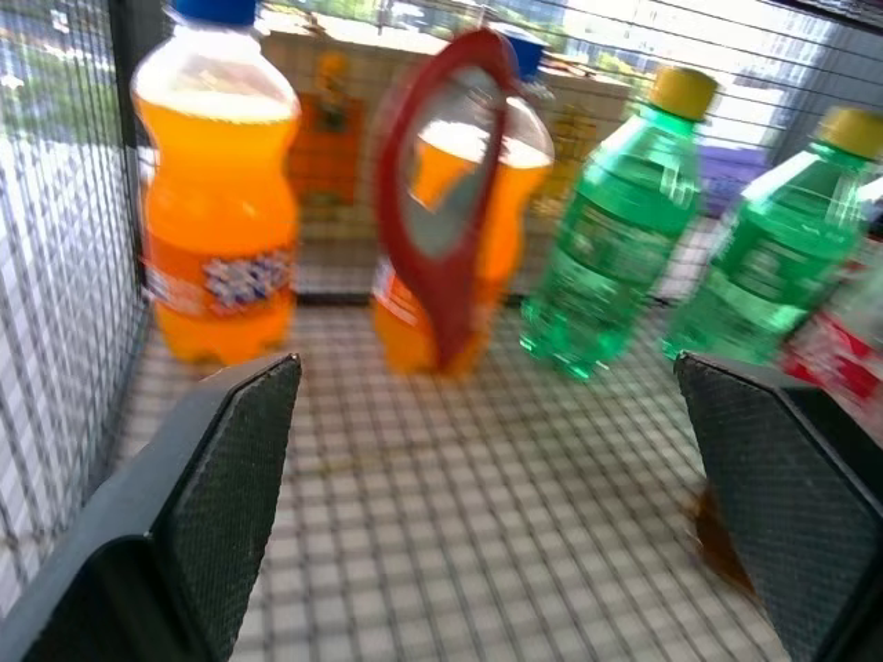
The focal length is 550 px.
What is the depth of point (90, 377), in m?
0.223
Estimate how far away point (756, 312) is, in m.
0.298
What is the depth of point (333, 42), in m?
0.304
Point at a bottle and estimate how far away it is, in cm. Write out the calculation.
Location: (218, 111)
Endpoints: (152, 182), (286, 182)
Size in the image = 286 − 152 = 134 px
Physical size ≈ 4.9 cm
Distance = focal length × physical size / size in the image = 550 × 4.9 / 134 = 20.1 cm
